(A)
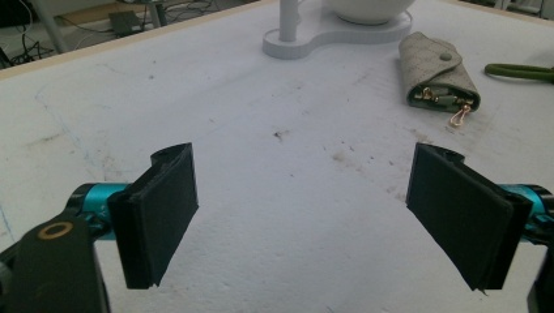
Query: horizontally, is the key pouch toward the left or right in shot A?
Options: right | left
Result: right
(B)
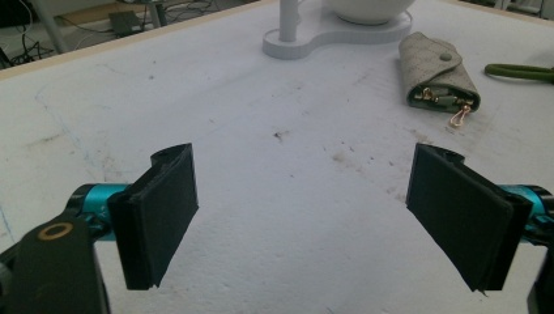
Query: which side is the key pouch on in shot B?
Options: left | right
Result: right
